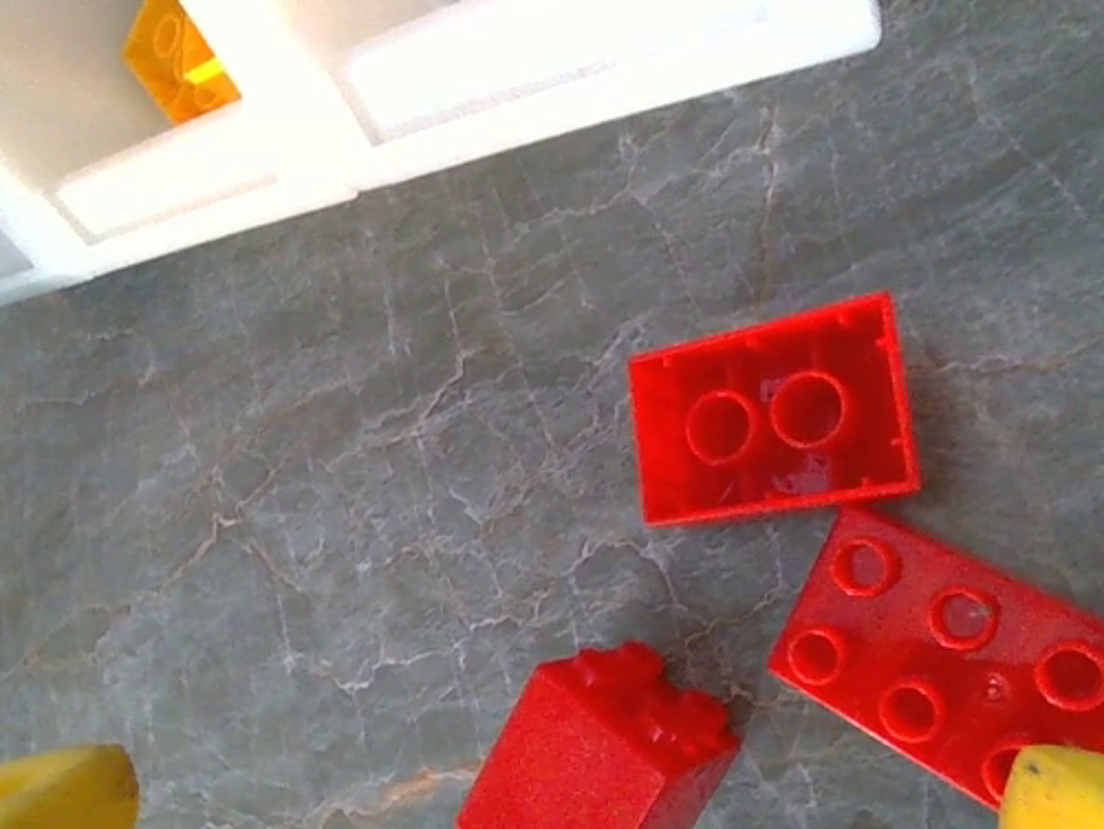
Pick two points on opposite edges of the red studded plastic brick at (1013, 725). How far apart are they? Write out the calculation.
Real size ≈ 3.1 cm
Opposite edges: (978, 800), (1070, 607)
Size in the image = sqrt((1070 - 978)^2 + (800 - 607)^2) = 214 px
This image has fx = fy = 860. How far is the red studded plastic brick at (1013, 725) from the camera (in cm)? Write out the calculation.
Distance = focal length * real size / size in the image = 860 * 3.1 / 214 = 12.5 cm
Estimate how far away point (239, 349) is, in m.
0.266
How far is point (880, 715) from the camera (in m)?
0.131
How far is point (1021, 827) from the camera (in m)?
0.091
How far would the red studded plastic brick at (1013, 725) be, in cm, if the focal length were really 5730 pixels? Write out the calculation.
Distance = focal length * real size / size in the image = 5730 * 3.1 / 214 = 83.0 cm
